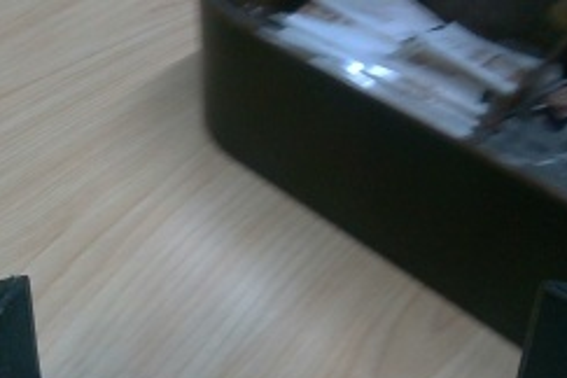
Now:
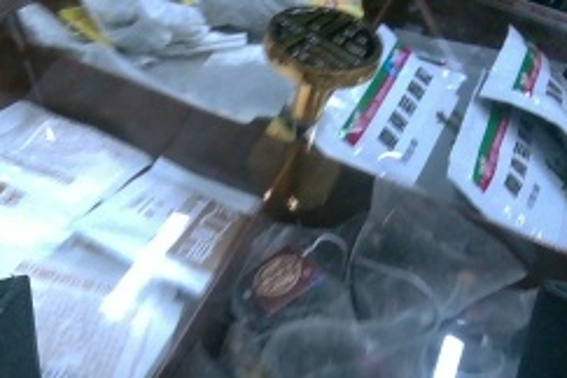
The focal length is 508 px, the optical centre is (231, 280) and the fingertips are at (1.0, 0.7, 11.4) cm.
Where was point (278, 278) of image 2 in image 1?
out of view
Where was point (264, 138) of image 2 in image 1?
[561, 2]
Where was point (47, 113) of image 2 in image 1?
out of view
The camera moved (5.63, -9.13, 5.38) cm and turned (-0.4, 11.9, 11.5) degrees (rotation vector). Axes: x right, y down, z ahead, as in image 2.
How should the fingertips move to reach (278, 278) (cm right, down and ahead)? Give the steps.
Match in image 1: out of view, so can't triangulate
Depth ≈ 15.7 cm
Right of the camera = (x − centre x) × depth / focal length = (278 − 231) × 15.7 / 508 = 1.5 cm
Down from the camera = (y − centre y) × depth / focal length = (278 − 280) × 15.7 / 508 = -0.1 cm
From the fingertips = (right, down, depth) − fingertips = (1.5, -0.1, 15.7) − (1.0, 0.7, 11.4) = (0.5, -0.8, 4.3) cm
Would closing now pinch that exact spot? no
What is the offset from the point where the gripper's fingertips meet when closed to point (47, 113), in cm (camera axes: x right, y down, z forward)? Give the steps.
Match in image 1: out of view, so can't triangulate
Depth ≈ 20.7 cm
Right of the camera = (x − centre x) × depth / focal length = (47 − 231) × 20.7 / 508 = -7.5 cm
Down from the camera = (y − centre y) × depth / focal length = (113 − 280) × 20.7 / 508 = -6.8 cm
From the fingertips = (right, down, depth) − fingertips = (-7.5, -6.8, 20.7) − (1.0, 0.7, 11.4) = (-8.5, -7.5, 9.3) cm
Would closing now pinch that exact spot? no
